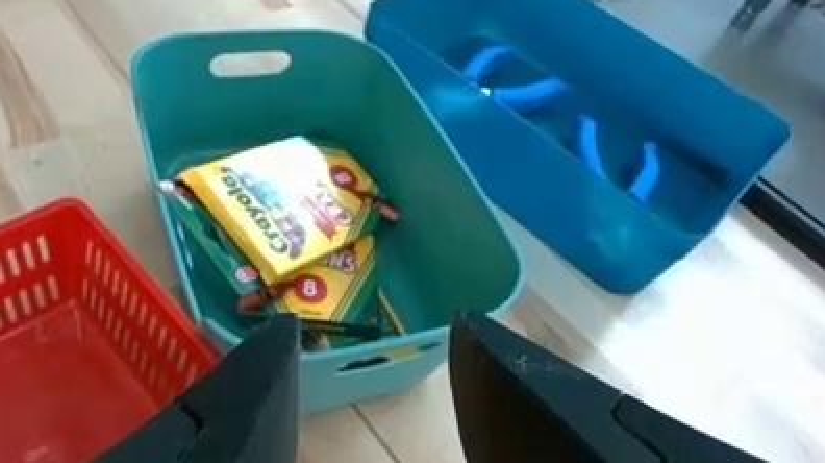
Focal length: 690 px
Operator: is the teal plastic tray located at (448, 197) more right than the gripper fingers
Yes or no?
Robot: Yes.
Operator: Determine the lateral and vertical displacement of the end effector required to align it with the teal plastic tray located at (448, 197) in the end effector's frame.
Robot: 5.4 centimetres to the right, then 5.1 centimetres down.
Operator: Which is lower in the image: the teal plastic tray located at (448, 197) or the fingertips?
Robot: The fingertips.
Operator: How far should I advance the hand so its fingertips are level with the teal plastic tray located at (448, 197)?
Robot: 24.4 centimetres.
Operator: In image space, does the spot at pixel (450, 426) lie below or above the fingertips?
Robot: Below.
